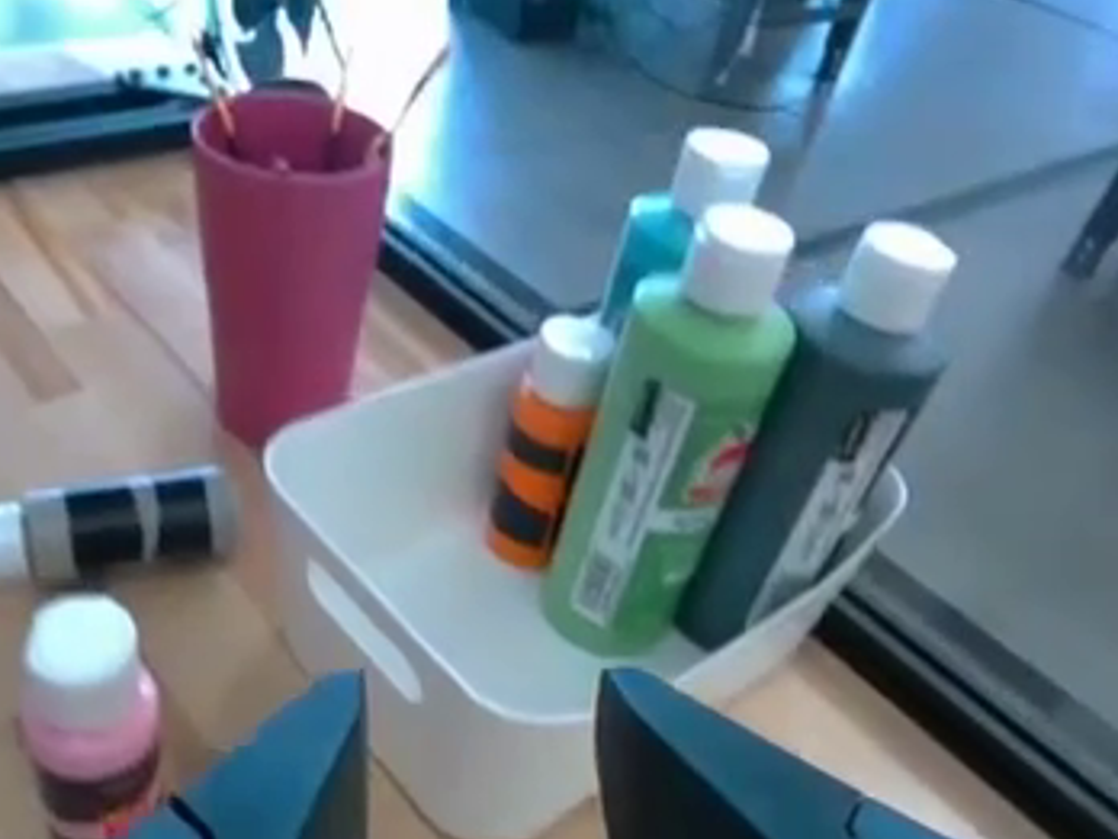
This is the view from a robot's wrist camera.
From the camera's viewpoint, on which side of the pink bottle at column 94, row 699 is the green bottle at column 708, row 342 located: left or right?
Right.

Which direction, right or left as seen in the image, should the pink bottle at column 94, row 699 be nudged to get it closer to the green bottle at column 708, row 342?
Right.

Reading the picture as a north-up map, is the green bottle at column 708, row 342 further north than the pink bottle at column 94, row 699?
Yes.

